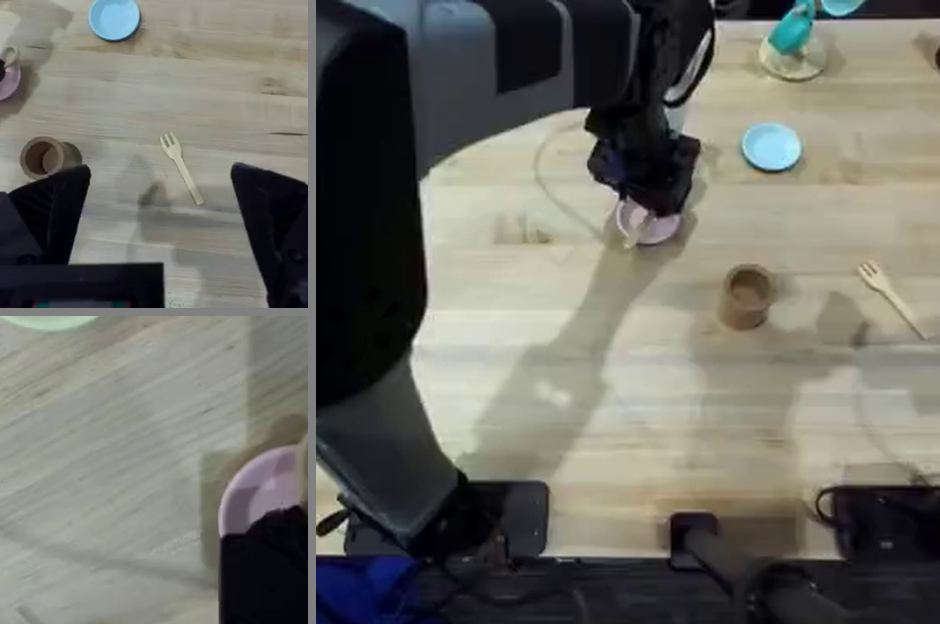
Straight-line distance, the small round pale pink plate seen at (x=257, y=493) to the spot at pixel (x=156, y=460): 0.055 m.
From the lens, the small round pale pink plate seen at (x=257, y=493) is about 0.210 m away.
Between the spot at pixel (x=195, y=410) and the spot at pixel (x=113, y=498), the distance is 0.063 m.
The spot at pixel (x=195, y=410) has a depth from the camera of 0.205 m.
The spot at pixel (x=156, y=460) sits 0.215 m from the camera.
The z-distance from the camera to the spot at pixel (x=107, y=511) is 0.226 m.
